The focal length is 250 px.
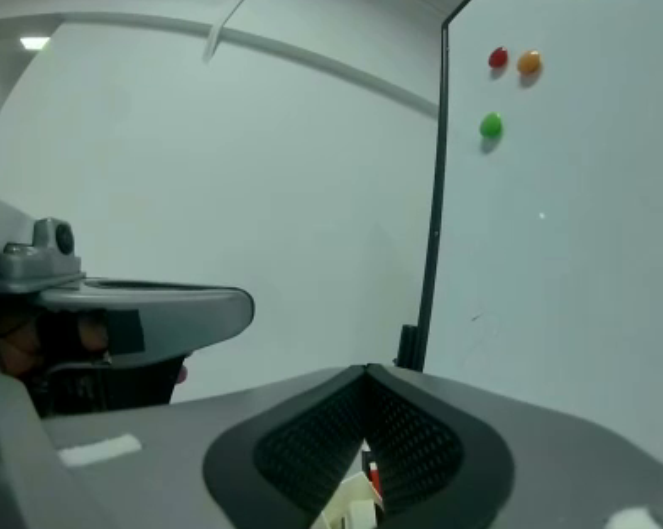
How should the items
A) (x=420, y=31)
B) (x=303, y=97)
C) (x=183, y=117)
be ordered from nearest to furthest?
(x=183, y=117) < (x=303, y=97) < (x=420, y=31)

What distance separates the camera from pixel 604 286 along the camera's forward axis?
10.2cm

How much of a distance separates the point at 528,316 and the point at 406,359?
0.512 feet

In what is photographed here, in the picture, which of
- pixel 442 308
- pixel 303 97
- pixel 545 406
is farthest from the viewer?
pixel 303 97

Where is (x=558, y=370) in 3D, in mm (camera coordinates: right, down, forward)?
(146, 75, 123)

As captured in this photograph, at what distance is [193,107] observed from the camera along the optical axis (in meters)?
0.826

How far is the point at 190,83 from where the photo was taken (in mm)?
826

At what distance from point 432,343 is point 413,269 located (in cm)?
72.7

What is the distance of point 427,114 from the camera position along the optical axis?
3.410 feet

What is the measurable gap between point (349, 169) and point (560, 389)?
930 millimetres

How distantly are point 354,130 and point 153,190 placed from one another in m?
0.771

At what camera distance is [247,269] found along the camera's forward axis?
827mm

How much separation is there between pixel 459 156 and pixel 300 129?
79.5 cm

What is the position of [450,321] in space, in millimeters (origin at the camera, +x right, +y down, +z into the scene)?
(118, 60, 236)

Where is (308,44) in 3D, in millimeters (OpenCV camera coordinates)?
(-136, -933, 887)

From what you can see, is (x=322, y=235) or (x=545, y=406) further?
(x=322, y=235)

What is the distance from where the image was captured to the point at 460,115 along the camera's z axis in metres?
0.267

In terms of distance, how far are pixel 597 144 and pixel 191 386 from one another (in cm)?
101.4

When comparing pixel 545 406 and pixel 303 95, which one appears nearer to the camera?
pixel 545 406

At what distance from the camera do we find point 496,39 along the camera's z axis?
208 millimetres

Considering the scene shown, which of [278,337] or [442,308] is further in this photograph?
[278,337]

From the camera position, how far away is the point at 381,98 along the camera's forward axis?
994mm

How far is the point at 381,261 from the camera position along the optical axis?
0.926 metres
